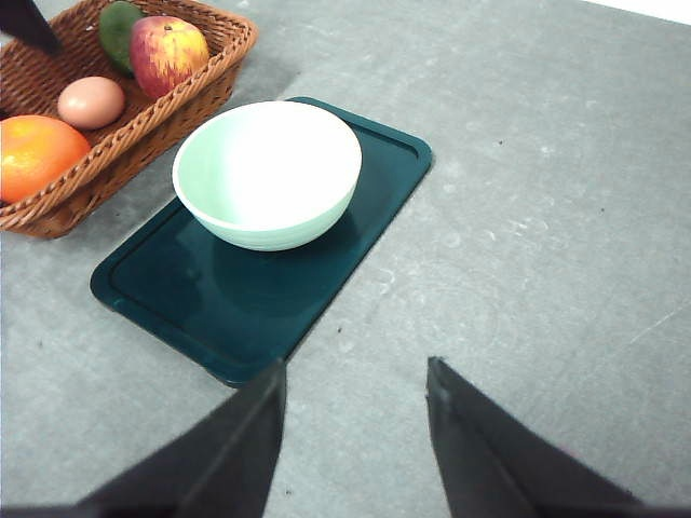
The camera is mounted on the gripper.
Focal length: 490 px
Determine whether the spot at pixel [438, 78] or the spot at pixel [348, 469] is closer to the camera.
spot at pixel [348, 469]
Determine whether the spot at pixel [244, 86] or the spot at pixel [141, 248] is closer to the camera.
spot at pixel [141, 248]
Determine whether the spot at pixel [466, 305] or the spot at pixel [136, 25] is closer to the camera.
spot at pixel [466, 305]
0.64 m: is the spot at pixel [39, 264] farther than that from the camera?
No.
